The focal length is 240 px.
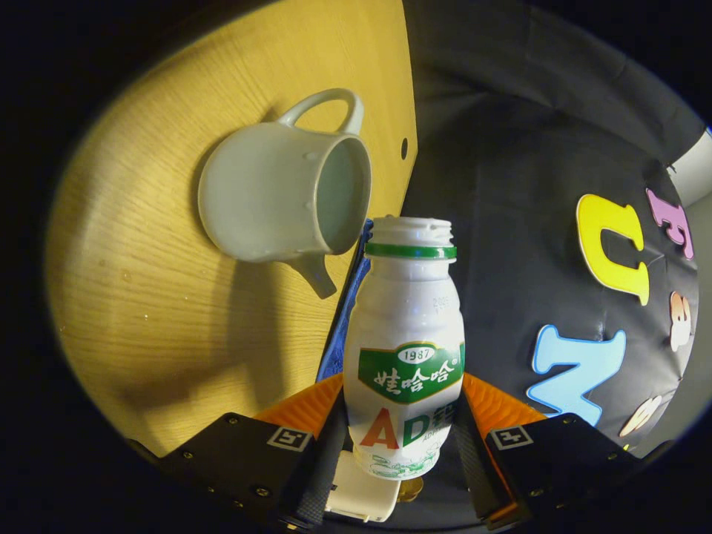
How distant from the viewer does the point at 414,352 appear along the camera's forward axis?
0.076 metres

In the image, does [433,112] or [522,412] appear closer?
[522,412]

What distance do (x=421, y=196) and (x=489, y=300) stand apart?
0.300 m

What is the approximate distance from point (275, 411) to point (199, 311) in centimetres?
9.0

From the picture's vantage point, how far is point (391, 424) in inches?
3.16

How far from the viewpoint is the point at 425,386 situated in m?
0.077

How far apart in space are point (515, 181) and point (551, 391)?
0.546 metres

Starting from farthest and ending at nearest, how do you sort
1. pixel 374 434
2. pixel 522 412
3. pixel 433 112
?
1. pixel 433 112
2. pixel 374 434
3. pixel 522 412

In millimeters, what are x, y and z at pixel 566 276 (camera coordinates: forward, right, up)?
(334, 416, -19)

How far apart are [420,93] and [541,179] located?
404 mm

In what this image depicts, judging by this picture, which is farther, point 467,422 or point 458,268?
point 458,268

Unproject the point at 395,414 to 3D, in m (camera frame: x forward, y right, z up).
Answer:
(0.078, 0.013, -0.068)

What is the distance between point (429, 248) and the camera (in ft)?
0.256

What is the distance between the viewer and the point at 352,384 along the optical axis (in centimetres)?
9.0

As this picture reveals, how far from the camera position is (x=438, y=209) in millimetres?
478

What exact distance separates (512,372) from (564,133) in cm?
68.0

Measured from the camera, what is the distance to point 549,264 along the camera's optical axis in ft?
1.163

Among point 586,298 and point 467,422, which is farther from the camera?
point 586,298

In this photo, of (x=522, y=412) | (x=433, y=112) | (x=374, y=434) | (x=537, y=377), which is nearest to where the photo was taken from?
(x=522, y=412)

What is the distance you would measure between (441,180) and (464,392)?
1.750 ft

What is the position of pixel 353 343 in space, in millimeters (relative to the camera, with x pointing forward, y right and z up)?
(89, -2, -34)

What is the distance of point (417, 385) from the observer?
0.249 feet

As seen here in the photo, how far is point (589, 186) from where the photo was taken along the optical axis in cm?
34.9
